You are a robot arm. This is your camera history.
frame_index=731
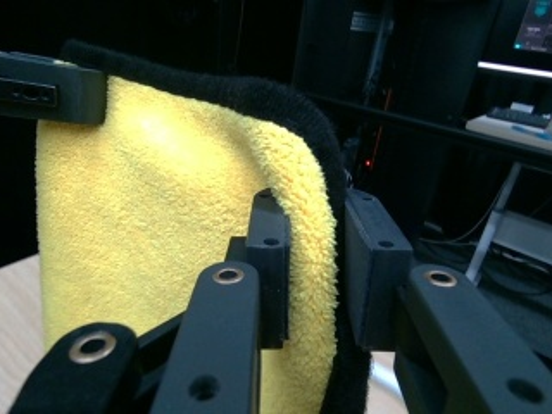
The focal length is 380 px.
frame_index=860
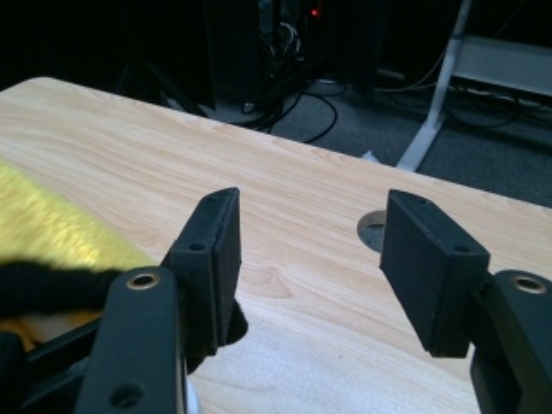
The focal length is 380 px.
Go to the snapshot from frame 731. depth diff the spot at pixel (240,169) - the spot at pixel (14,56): -4.3 cm
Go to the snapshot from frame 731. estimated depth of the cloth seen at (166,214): 12.9 cm
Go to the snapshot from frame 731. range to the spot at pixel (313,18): 133.0 cm
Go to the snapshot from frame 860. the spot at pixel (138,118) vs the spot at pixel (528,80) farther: The spot at pixel (528,80)
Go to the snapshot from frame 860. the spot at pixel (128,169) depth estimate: 37.8 cm
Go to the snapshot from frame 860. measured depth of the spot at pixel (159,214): 32.7 cm
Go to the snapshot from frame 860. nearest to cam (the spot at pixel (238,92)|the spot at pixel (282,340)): The spot at pixel (282,340)
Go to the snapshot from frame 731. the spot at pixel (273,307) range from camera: 7.8 cm
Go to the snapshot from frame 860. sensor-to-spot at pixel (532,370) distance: 5.1 cm
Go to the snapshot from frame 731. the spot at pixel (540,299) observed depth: 155.7 cm
